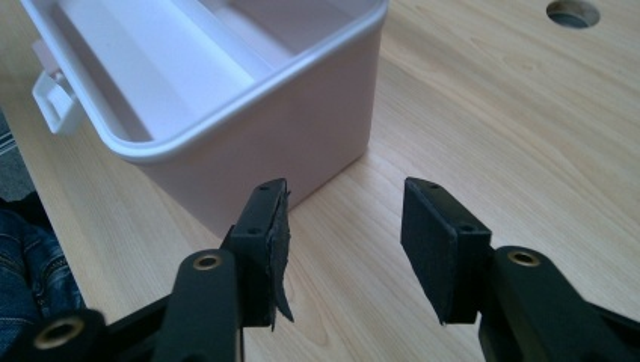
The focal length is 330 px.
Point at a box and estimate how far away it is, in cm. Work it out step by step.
Position in the image: (221, 86)
Edges: (46, 118), (370, 118)
Size in pixels = 370 - 46 = 324 px
Actual size ≈ 20.1 cm
Distance from the camera = focal length * actual size / size in pixels = 330 * 20.1 / 324 = 20.5 cm
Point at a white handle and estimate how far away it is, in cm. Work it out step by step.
Position in the image: (56, 100)
Edges: (42, 74), (73, 131)
Size in pixels = sqrt((73 - 42)^2 + (131 - 74)^2) = 65 px
Actual size ≈ 3.7 cm
Distance from the camera = focal length * actual size / size in pixels = 330 * 3.7 / 65 = 18.8 cm
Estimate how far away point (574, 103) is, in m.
0.29
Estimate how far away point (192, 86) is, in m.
0.19
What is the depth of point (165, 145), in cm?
13.6
